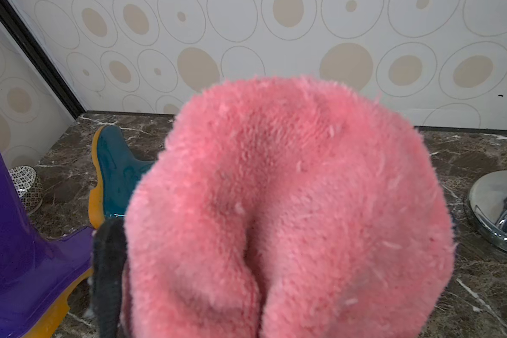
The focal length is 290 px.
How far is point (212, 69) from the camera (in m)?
0.663
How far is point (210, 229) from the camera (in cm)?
7.1
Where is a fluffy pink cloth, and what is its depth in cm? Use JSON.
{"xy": [288, 224], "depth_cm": 7.4}
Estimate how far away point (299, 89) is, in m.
0.077
